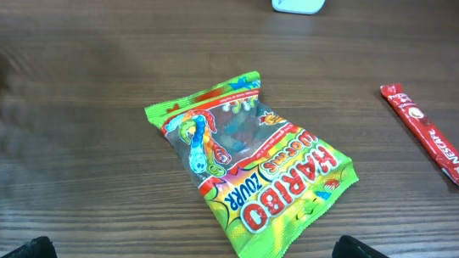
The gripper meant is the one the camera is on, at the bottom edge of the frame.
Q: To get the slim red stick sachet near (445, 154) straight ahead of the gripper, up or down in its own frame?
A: It's down in the gripper's frame.
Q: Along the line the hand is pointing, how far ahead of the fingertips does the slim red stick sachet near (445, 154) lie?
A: Still 203 mm.
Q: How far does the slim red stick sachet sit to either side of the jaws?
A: Should be 278 mm to the right.
